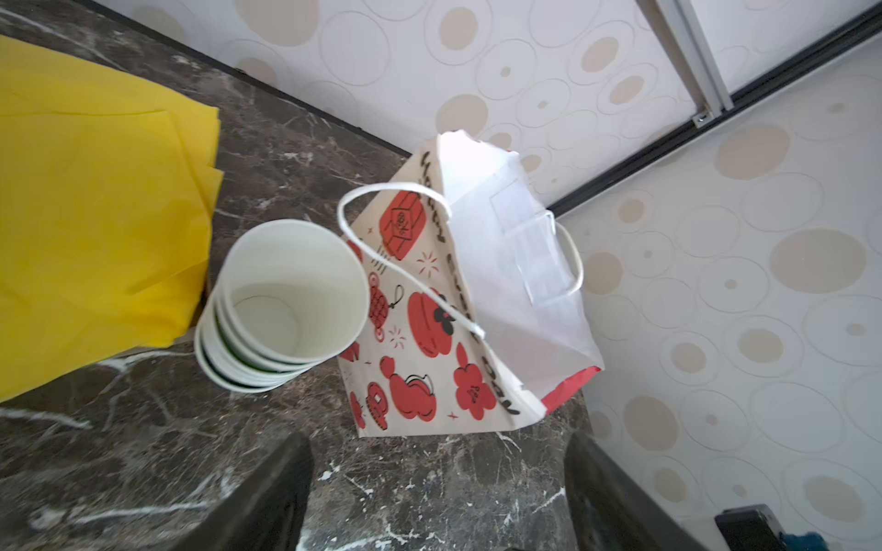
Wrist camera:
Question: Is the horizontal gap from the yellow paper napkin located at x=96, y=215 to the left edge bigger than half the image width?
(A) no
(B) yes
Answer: (A)

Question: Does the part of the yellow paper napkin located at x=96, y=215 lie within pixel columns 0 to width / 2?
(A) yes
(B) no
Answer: (A)

